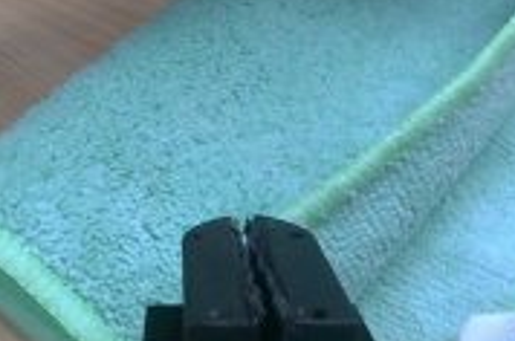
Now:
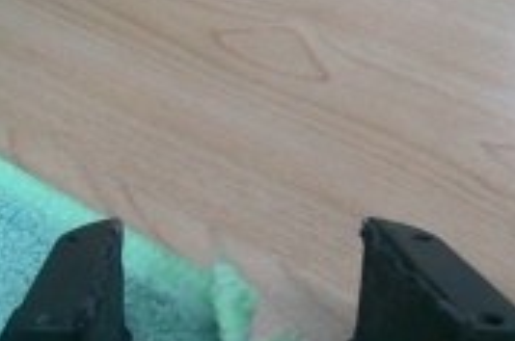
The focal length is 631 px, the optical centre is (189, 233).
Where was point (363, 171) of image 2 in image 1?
out of view
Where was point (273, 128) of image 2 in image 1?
out of view
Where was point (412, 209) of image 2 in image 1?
out of view
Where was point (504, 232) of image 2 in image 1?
out of view
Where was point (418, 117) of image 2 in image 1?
out of view
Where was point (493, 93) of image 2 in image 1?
out of view
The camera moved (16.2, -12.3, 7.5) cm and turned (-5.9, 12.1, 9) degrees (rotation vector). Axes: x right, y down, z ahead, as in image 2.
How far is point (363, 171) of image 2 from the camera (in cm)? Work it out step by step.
In image 1: out of view, so can't triangulate
Depth by eye ≈ 13.4 cm
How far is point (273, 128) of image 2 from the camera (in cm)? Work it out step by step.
In image 1: out of view, so can't triangulate
Depth by eye ≈ 14.1 cm
